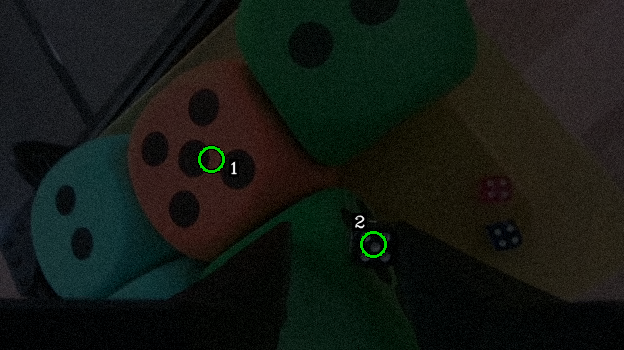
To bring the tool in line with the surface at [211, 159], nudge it left.
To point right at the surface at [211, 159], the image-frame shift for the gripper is up.
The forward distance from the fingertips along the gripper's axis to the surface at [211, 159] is 33 millimetres.
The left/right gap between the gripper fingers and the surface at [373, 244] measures 8 millimetres to the right.
